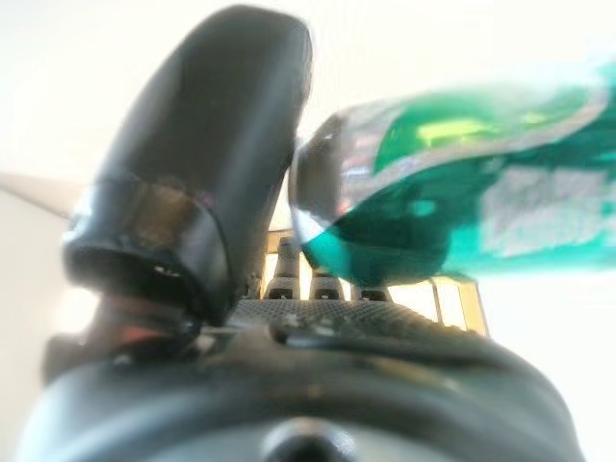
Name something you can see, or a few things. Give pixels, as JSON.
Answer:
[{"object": "can", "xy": [462, 198]}]

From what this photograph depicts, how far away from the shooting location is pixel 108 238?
0.167 feet
